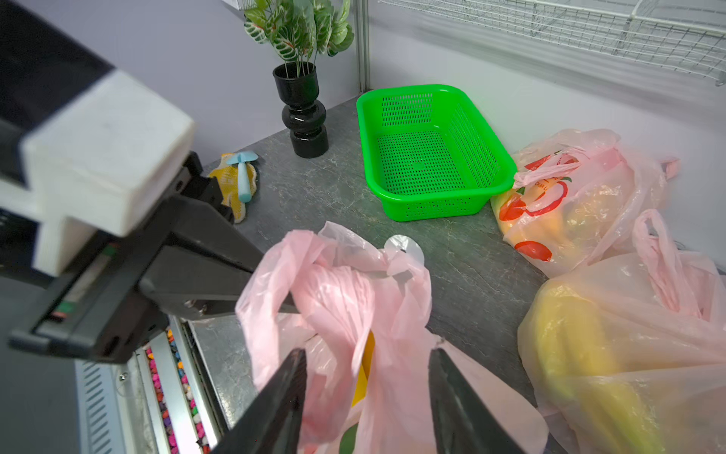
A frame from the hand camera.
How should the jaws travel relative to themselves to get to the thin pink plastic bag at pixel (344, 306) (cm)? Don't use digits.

Left by one centimetre, then up by one centimetre, then forward by two centimetres.

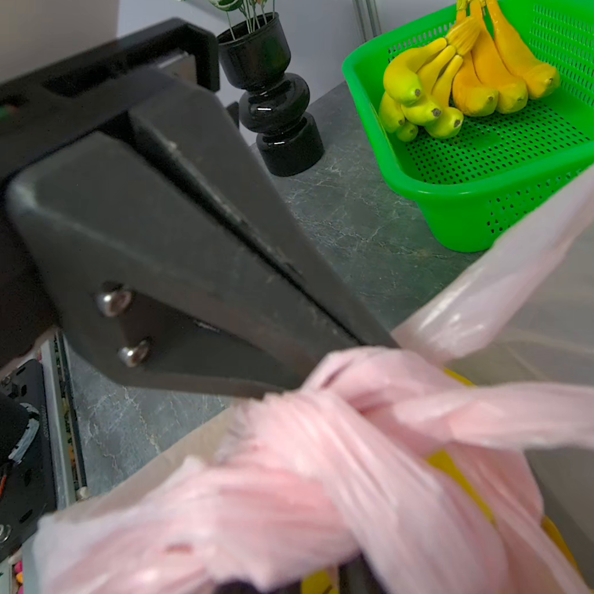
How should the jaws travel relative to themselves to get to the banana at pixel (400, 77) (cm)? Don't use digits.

Right by nine centimetres, then up by five centimetres, then forward by thirty-nine centimetres.

